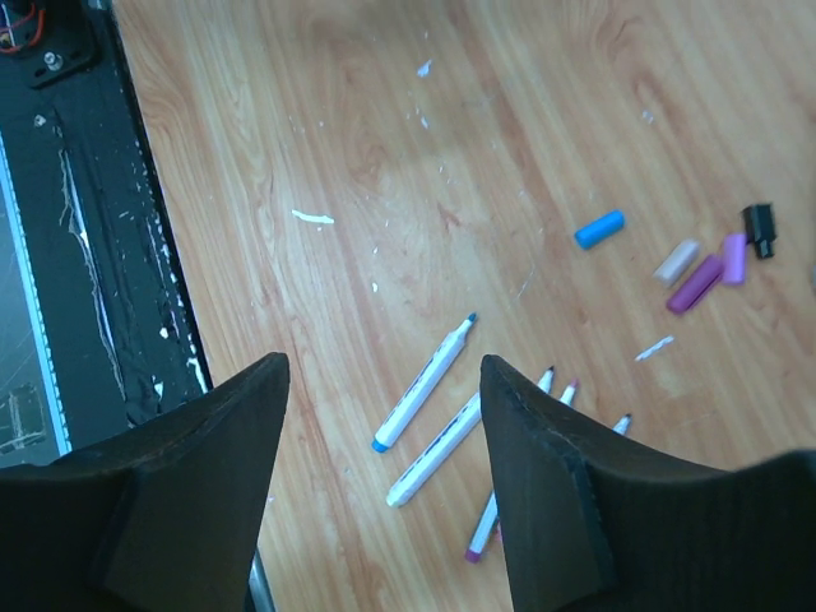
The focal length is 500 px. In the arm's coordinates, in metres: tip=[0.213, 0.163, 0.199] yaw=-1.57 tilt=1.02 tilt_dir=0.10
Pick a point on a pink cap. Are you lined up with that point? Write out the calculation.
Pink cap: pixel (735, 242)
Spot straight below the gripper: (435, 372)
Error right in the picture ≈ 0.186 m
Error up in the picture ≈ 0.079 m
Picture right, in the arm's axes = (cos(yaw), sin(yaw)) = (cos(-1.57), sin(-1.57)) = (0.001, -1.000)
Picture up, in the arm's axes = (-sin(yaw), cos(yaw)) = (1.000, 0.001)
Move = error right * picture right + error up * picture up = 0.186 * (0.001, -1.000) + 0.079 * (1.000, 0.001) = (0.079, -0.186) m
Target = tip + move = (0.213, 0.163) + (0.079, -0.186) = (0.292, -0.023) m
Length of the move = sqrt(0.079^2 + (-0.186)^2) = 0.202 m
Lined up (within 0.02 m)? 0.202 >= 0.02, so no
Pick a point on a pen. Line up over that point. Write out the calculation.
Pen: pixel (451, 344)
Spot straight below the gripper: (435, 372)
Error right in the picture ≈ 0.010 m
Error up in the picture ≈ 0.018 m
Picture right, in the arm's axes = (cos(yaw), sin(yaw)) = (cos(-1.57), sin(-1.57)) = (0.001, -1.000)
Picture up, in the arm's axes = (-sin(yaw), cos(yaw)) = (1.000, 0.001)
Move = error right * picture right + error up * picture up = 0.010 * (0.001, -1.000) + 0.018 * (1.000, 0.001) = (0.018, -0.010) m
Target = tip + move = (0.213, 0.163) + (0.018, -0.010) = (0.231, 0.153) m
Length of the move = sqrt(0.018^2 + (-0.010)^2) = 0.021 m
Lined up to begin with (within 0.02 m)? 0.021 >= 0.02, so no
